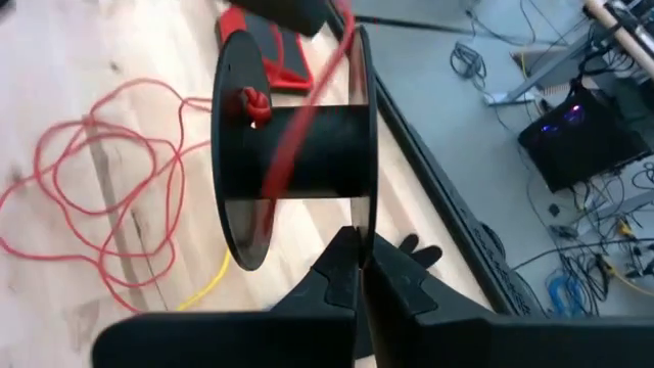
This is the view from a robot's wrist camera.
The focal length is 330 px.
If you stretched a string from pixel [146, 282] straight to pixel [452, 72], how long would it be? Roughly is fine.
2.5m
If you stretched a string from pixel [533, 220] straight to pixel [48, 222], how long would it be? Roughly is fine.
2.2m
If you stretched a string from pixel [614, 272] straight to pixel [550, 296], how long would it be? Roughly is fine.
0.7m
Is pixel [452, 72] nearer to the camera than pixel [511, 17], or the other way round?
Pixel [452, 72]
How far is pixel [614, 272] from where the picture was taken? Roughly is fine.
2.0m
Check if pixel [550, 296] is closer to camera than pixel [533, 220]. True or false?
True
